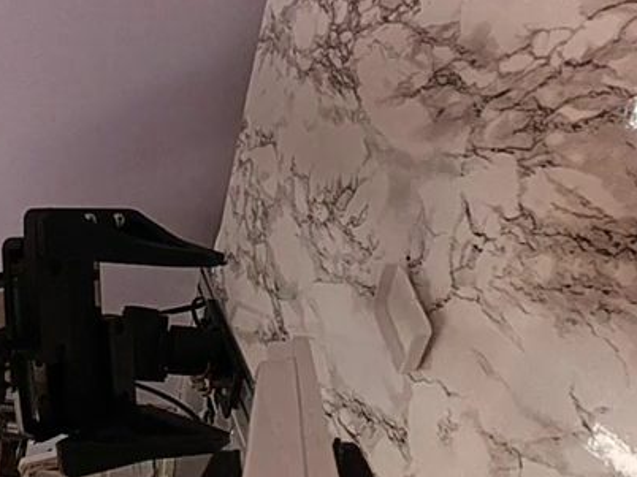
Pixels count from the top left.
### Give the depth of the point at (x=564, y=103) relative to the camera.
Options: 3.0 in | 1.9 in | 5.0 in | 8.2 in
8.2 in

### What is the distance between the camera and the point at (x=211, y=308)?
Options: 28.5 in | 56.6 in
28.5 in

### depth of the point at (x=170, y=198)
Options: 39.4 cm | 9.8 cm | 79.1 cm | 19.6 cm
79.1 cm

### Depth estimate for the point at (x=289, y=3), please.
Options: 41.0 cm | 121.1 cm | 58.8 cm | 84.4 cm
58.8 cm

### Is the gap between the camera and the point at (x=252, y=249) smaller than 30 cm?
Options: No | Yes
No

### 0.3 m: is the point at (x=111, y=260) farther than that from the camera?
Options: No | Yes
No

